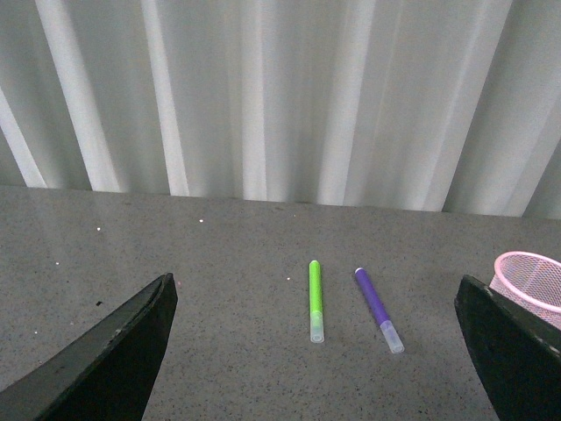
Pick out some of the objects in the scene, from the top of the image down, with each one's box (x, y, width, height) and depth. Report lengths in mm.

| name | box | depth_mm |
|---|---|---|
| white curtain | [0, 0, 561, 218] | 557 |
| pink mesh basket | [490, 252, 71, 77] | 399 |
| green marker | [309, 260, 15, 83] | 406 |
| purple marker | [355, 268, 49, 85] | 399 |

